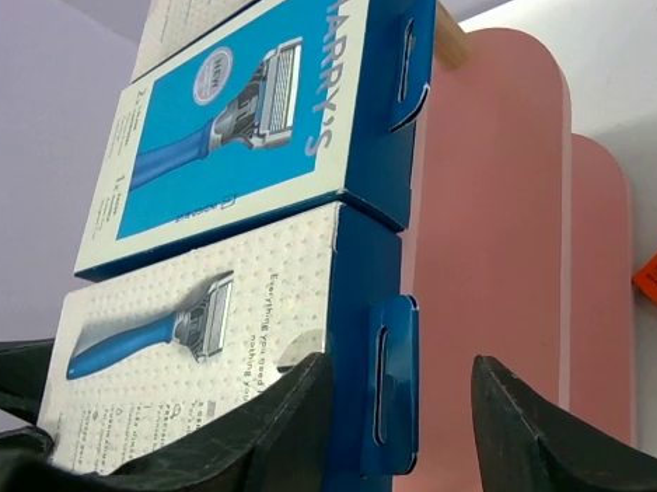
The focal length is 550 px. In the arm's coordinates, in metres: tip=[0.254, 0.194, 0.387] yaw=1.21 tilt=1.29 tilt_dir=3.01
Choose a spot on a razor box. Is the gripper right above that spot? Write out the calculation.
Razor box: at (279, 118)
Spot straight below the gripper: (404, 361)
Gap right in the picture ≈ -0.047 m
Gap up in the picture ≈ 0.092 m
Picture right, in the arm's axes = (cos(yaw), sin(yaw)) = (cos(1.21), sin(1.21)) = (0.353, 0.936)
Picture up, in the arm's axes = (-sin(yaw), cos(yaw)) = (-0.936, 0.353)
Move = gap right · picture right + gap up · picture up = -0.047 · (0.353, 0.936) + 0.092 · (-0.936, 0.353) = (-0.103, -0.012) m
Target = tip + move = (0.254, 0.194) + (-0.103, -0.012) = (0.151, 0.182) m
Length of the move = √((-0.103)² + (-0.012)²) = 0.104 m
Lined up (within 0.02 m)? 0.104 ≥ 0.02, so no
